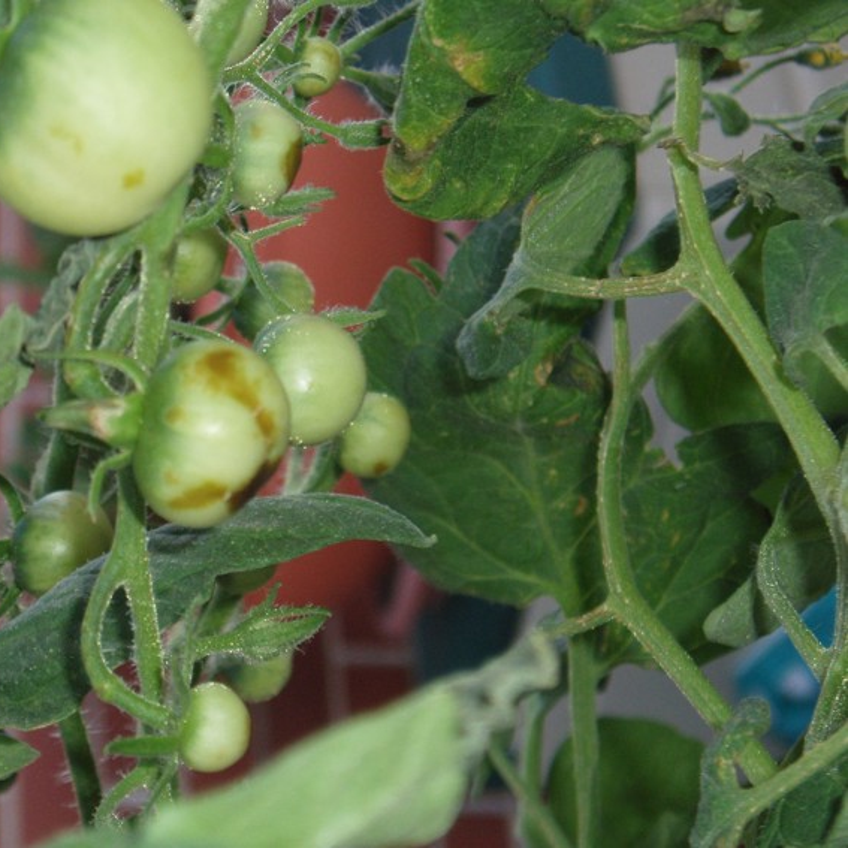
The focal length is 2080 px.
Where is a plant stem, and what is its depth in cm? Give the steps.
Pixel: (624, 575)
Edges: (615, 305), (750, 776)
Apparent size = √((750 − 615)² + (776 − 305)²) = 490 px
Real size ≈ 8.5 cm
Distance = focal length × real size ÷ apparent size = 2080 × 8.5 ÷ 490 = 36.1 cm
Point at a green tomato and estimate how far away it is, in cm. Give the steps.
Pixel: (210, 432)
Edges: (177, 522), (240, 346)
Apparent size = √((240 − 177)² + (522 − 346)²) = 187 px
Real size ≈ 2.4 cm
Distance = focal length × real size ÷ apparent size = 2080 × 2.4 ÷ 187 = 26.7 cm
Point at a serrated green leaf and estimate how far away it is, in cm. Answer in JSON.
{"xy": [53, 624], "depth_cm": 32.1}
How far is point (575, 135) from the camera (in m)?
0.345
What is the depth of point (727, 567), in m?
0.412
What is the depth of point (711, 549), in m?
0.411
